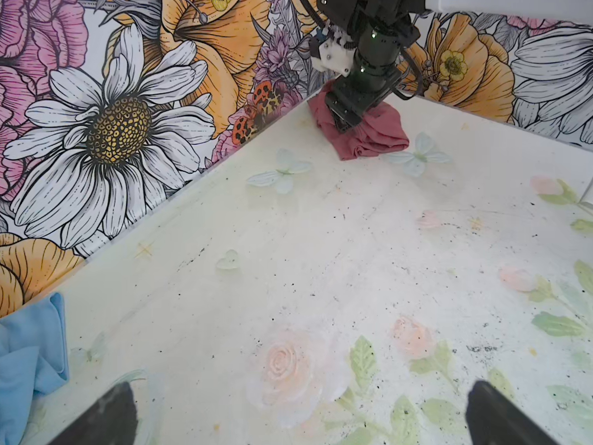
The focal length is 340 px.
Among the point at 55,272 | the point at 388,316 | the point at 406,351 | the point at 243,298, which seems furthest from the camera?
the point at 55,272

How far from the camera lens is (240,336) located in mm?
415

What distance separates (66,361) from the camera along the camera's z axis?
16.36 inches

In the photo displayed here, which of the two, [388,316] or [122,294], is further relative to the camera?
[122,294]

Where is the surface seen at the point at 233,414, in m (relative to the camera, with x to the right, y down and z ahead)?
(-0.065, 0.188, 0.362)

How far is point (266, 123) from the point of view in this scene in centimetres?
72.0

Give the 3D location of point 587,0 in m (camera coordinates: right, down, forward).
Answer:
(0.245, -0.174, 0.273)

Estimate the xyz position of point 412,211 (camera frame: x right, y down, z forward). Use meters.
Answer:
(0.176, -0.016, 0.510)

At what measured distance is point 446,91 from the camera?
741mm

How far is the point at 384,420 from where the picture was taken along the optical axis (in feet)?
1.125

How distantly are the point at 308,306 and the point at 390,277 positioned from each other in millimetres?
114

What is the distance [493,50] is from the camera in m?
0.632

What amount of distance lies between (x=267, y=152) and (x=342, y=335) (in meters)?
0.359

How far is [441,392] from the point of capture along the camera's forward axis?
0.353 meters

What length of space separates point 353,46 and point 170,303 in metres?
0.422

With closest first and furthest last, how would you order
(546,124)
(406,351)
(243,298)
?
(406,351) → (243,298) → (546,124)

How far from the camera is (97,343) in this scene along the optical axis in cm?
42.8

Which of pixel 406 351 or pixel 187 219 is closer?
pixel 406 351

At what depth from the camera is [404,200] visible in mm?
525

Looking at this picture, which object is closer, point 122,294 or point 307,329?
point 307,329

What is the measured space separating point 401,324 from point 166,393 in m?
0.276

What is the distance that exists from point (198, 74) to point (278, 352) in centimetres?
42.4

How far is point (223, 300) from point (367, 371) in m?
0.197
